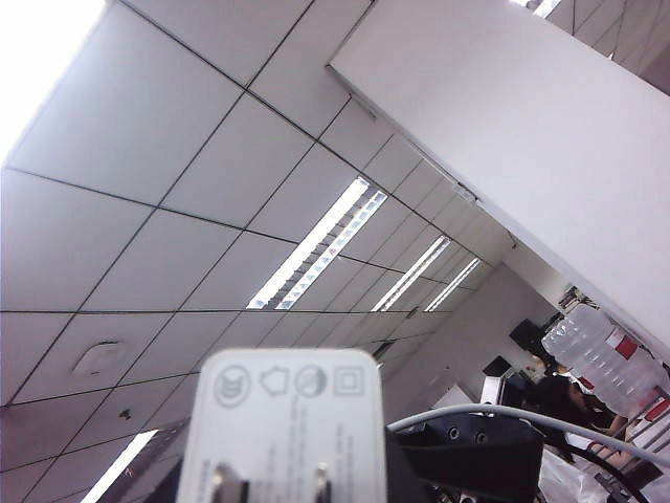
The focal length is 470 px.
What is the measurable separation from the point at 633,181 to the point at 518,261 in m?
4.690

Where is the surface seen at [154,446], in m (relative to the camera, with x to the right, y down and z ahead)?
(-1.408, 1.482, 3.605)

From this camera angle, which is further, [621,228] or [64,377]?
[64,377]

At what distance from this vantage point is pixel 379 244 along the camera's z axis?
3759 mm

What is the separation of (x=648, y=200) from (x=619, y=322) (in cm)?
48.1

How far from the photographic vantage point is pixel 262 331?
3.452 meters

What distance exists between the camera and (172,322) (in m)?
2.574

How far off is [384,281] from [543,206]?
2.951 metres

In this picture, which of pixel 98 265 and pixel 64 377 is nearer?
pixel 98 265

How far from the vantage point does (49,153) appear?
57.32 inches

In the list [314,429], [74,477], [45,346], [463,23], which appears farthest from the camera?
[74,477]

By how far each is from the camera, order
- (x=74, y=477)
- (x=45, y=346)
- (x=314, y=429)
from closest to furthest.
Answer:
(x=314, y=429)
(x=45, y=346)
(x=74, y=477)

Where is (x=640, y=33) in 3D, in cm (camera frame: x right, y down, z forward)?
(250.4, -181.7, 398.4)

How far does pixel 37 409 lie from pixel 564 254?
244.2cm

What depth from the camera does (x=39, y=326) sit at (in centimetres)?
194.2

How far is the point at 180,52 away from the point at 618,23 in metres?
3.497

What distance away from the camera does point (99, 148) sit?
1.562 m

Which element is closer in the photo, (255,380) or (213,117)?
(255,380)

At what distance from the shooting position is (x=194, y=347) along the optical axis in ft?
9.633

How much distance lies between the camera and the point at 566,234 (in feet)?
4.980

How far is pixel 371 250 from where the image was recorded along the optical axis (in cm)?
373.2

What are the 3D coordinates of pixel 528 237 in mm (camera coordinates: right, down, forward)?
(651, -44, 1664)

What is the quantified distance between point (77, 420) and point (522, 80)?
2.751 meters
